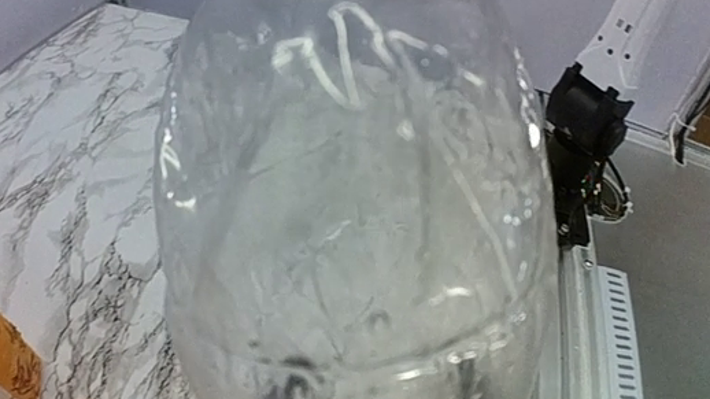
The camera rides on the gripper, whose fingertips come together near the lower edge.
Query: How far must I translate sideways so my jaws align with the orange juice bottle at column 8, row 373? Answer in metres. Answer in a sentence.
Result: Relative to the jaws, the side-to-side position of the orange juice bottle at column 8, row 373 is 0.231 metres to the left.
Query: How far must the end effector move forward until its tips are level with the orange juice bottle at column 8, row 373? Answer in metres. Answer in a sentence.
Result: Looking down the gripper's axis, the fingertips are behind the orange juice bottle at column 8, row 373 by 0.059 metres.
